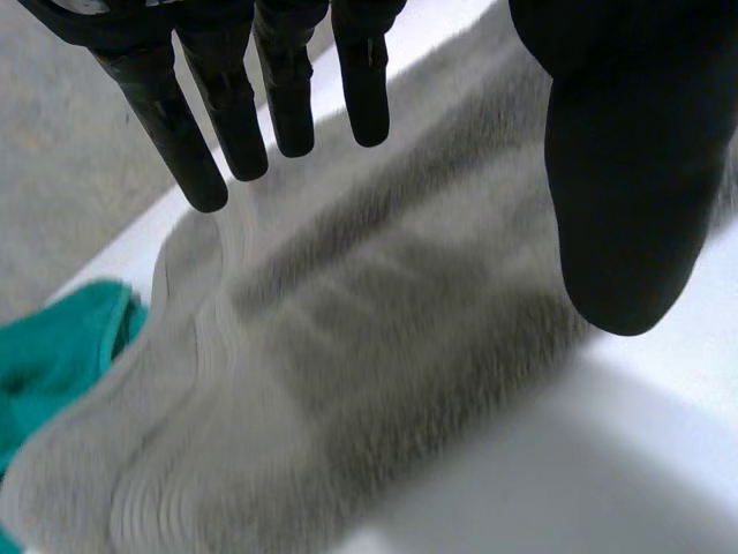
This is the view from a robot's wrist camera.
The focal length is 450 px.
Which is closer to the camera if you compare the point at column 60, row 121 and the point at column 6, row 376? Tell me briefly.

The point at column 6, row 376 is closest.

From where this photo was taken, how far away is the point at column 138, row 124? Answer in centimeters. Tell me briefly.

Estimated at 59.7 centimetres.

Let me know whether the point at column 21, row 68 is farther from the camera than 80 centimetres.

nope

